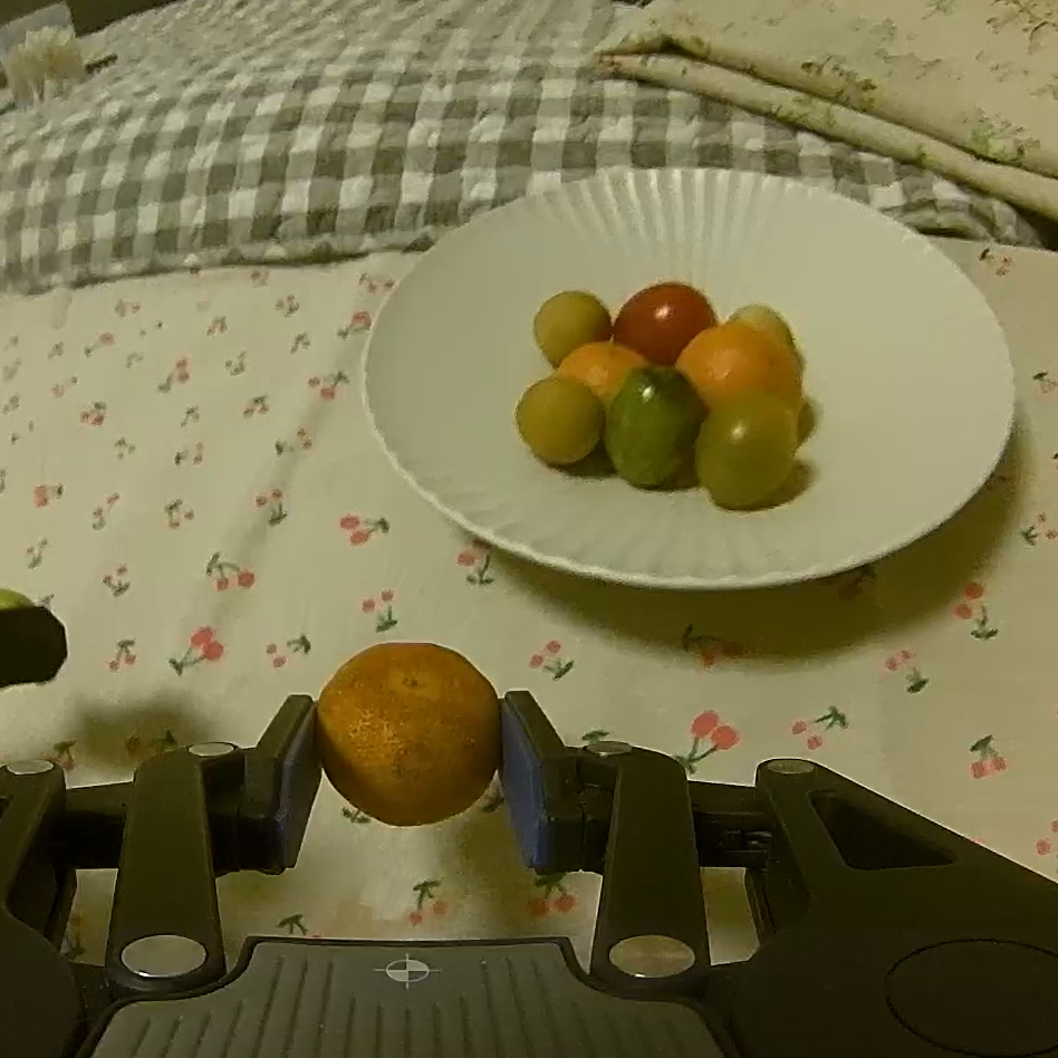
Operator: Someone wants to drag the orange @ [405, 715] to the green fruit @ [653, 419]. Do they drag it right or left in the picture? Format: JSON
Robot: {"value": "right"}
Operator: which direction does the green fruit @ [653, 419] need to be dragged to reach the white ribbed plate @ [907, 357], right or left? Format: JSON
Robot: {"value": "right"}
Operator: To get to the green fruit @ [653, 419], which way along the depth axis does the orange @ [405, 715] move, closer to the camera or farther from it? Format: JSON
Robot: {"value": "farther"}
Operator: For grasp planning: is the width of the green fruit @ [653, 419] more than 1 cm? Format: JSON
Robot: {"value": true}
